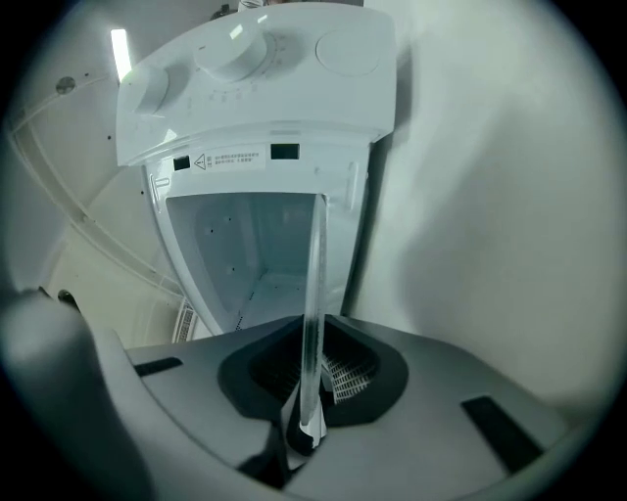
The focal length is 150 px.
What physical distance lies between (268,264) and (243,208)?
0.655 ft

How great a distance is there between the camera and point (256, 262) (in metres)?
0.419

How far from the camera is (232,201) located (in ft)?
0.935

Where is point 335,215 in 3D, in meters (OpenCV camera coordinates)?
(0.016, -0.027, 0.126)

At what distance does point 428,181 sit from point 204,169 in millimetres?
169

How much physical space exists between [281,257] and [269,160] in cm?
37.5

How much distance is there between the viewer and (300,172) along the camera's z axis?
0.108 metres

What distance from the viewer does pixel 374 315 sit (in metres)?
0.131

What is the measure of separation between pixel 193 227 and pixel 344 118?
0.212 metres

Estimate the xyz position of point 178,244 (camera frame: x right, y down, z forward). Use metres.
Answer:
(-0.166, -0.003, 0.140)

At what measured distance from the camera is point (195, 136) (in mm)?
76

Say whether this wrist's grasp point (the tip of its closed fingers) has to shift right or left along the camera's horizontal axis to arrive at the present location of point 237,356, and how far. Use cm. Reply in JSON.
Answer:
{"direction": "left", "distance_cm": 2.9}

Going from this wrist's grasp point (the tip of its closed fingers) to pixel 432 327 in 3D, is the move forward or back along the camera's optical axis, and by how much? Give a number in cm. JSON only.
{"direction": "back", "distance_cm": 4.7}

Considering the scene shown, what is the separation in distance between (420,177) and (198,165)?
0.172 m

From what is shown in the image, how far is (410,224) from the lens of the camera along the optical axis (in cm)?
8.5

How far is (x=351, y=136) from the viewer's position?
87 mm

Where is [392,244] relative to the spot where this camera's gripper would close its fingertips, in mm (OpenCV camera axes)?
(66, -55, 2)

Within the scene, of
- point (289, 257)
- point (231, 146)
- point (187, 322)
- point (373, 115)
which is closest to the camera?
point (373, 115)

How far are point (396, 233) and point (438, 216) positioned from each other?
4.2 cm

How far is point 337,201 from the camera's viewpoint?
0.392 feet

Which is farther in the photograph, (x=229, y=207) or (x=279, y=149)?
(x=229, y=207)

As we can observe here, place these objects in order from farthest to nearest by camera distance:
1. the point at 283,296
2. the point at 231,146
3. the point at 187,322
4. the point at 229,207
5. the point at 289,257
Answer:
the point at 187,322 > the point at 289,257 > the point at 283,296 > the point at 229,207 > the point at 231,146

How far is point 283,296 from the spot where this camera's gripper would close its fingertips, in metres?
0.311

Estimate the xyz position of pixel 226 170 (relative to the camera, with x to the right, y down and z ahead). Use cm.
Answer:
(-7.6, -6.4, 10.6)

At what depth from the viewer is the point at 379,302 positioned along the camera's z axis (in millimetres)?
124

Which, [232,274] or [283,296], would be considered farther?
[283,296]

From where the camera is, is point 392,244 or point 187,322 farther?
point 187,322
